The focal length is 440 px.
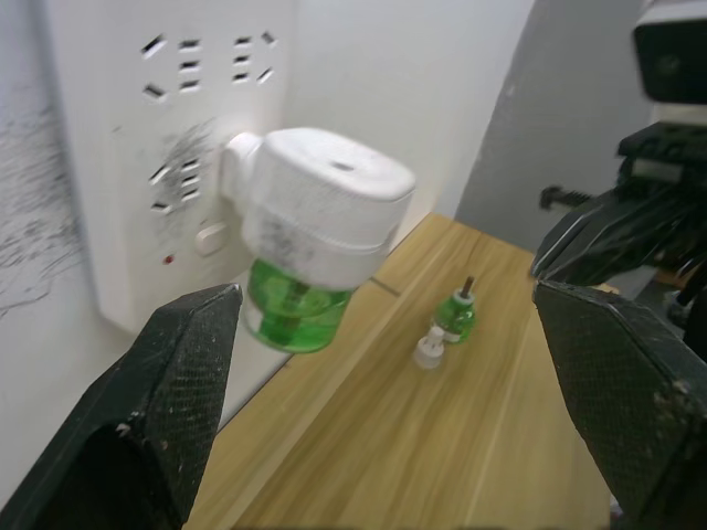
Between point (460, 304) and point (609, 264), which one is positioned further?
point (460, 304)

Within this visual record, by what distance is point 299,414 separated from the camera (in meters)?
0.370

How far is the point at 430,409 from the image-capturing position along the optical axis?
0.393 meters

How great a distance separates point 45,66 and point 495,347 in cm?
44.2

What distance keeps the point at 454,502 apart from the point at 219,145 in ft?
1.024

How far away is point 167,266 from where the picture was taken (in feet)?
0.527

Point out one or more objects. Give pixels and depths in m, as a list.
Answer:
- small green spare bottle [455, 316]: 0.430 m
- white cap [430, 351]: 0.419 m

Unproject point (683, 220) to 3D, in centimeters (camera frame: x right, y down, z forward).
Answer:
(11.9, -1.6, 15.7)

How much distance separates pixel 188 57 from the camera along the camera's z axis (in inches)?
4.97

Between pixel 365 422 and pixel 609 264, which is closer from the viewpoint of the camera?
pixel 609 264

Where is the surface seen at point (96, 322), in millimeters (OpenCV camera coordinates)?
(-102, 23, 169)

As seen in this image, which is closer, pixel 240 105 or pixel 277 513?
pixel 240 105

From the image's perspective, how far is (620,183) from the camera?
0.574 feet

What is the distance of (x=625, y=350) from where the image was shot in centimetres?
7.0

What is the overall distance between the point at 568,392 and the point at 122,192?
0.131m

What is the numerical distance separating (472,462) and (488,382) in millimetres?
88

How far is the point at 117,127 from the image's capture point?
120 mm

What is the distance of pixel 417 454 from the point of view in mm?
358
